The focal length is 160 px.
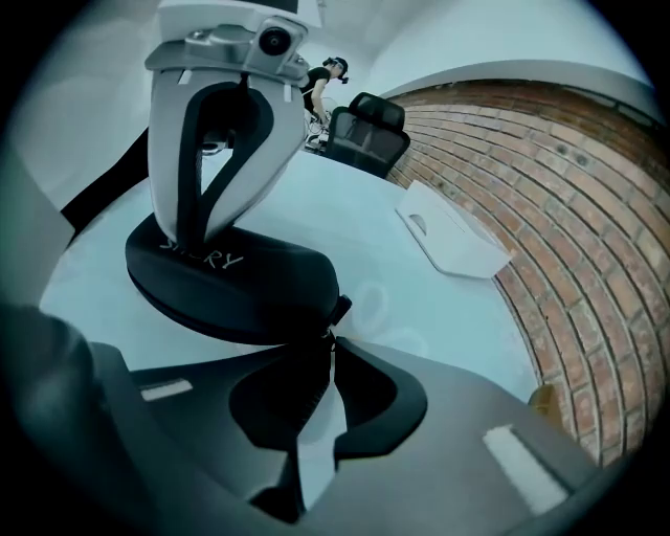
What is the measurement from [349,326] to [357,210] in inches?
8.51

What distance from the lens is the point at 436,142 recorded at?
667 mm

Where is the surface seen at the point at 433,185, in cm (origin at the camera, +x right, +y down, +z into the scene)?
(48.6, -38.2, 66.8)

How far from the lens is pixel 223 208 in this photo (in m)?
0.061

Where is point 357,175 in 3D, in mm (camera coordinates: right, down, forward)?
(67, -278, 464)

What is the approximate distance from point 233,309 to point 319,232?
15.2 cm

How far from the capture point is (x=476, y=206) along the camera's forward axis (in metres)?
0.444

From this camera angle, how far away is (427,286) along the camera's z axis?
201 mm

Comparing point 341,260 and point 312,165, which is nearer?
point 341,260

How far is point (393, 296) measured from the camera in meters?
0.168

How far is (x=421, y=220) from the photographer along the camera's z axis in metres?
0.275

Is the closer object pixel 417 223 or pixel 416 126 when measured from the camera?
pixel 417 223

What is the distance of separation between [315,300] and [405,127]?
1.547 metres

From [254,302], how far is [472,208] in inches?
27.76

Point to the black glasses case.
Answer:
[230, 277]

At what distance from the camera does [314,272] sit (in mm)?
90

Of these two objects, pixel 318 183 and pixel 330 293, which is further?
pixel 318 183

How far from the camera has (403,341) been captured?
13.4 centimetres
